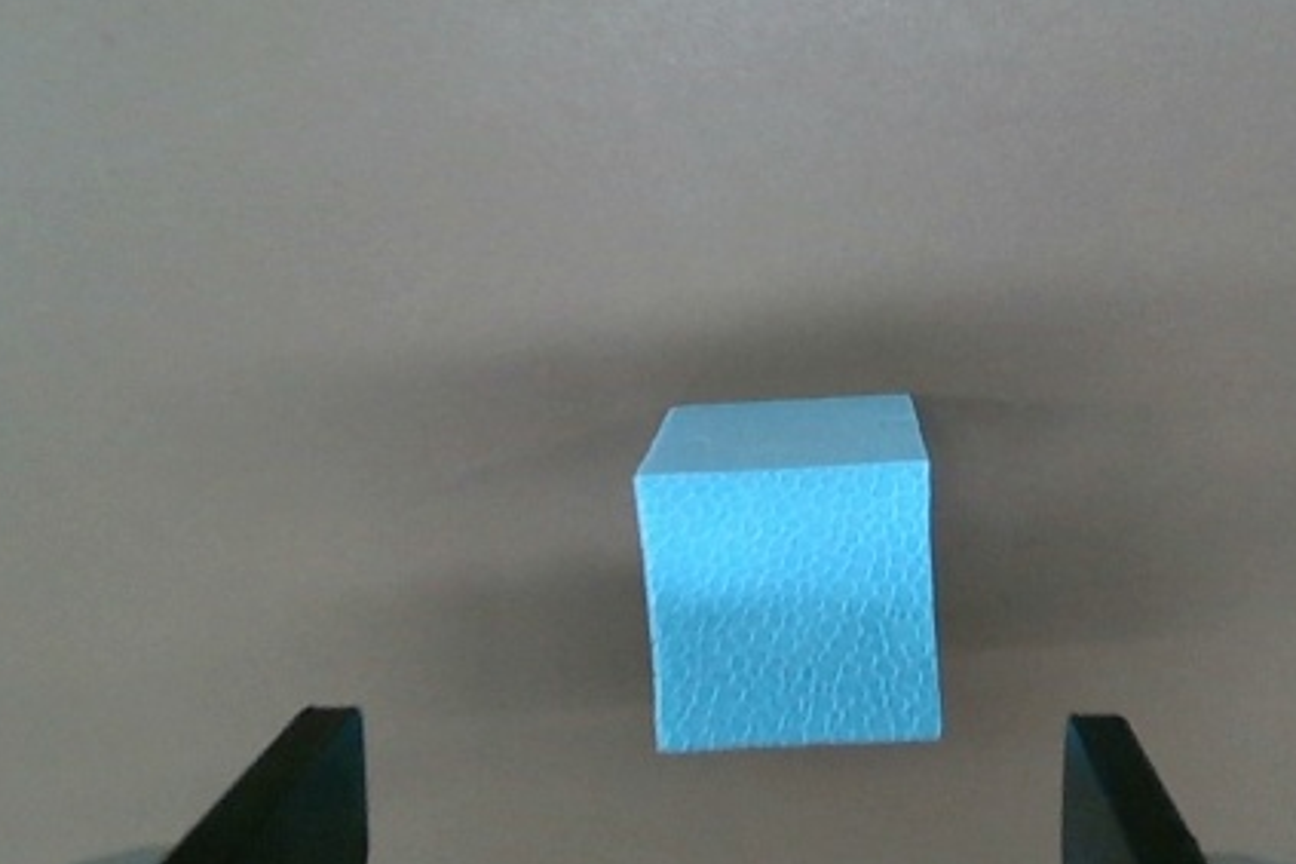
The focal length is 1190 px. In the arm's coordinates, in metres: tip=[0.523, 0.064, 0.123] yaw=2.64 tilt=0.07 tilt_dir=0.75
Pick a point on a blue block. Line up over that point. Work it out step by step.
Blue block: at (788, 553)
Where the gripper would land: (741, 598)
Offset right in the picture ≈ 0.009 m
Offset up in the picture ≈ 0.008 m
Picture right, in the arm's axes = (cos(yaw), sin(yaw)) = (cos(2.64), sin(2.64)) = (-0.877, 0.481)
Picture up, in the arm's axes = (-sin(yaw), cos(yaw)) = (-0.481, -0.877)
Move = offset right × picture right + offset up × picture up = 0.009 × (-0.877, 0.481) + 0.008 × (-0.481, -0.877) = (-0.012, -0.003) m
Target = tip + move = (0.523, 0.064) + (-0.012, -0.003) = (0.511, 0.061) m
Distance to move = √((-0.012)² + (-0.003)²) = 0.012 m
Lined up before the move (within 0.02 m)? 0.012 < 0.02, so yes
